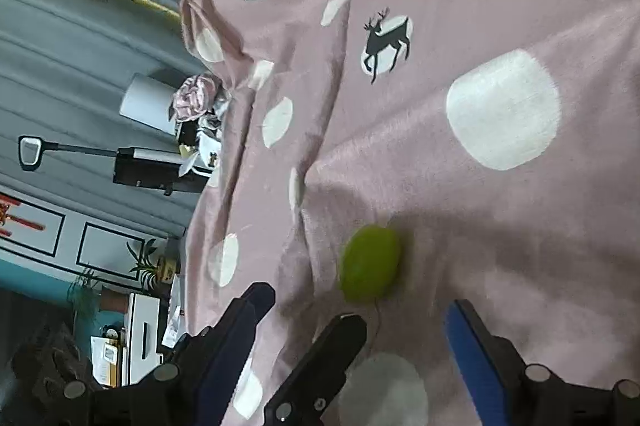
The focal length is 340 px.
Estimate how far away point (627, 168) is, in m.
0.12
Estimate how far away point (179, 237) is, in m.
2.23
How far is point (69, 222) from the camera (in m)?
1.79
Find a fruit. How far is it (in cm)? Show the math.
Pixel: (370, 264)
Endpoints: (360, 304), (378, 226)
Size in the image = sqrt((378 - 360)^2 + (304 - 226)^2) = 80 px
True size ≈ 4.9 cm
Distance = focal length * true size / size in the image = 340 * 4.9 / 80 = 20.8 cm
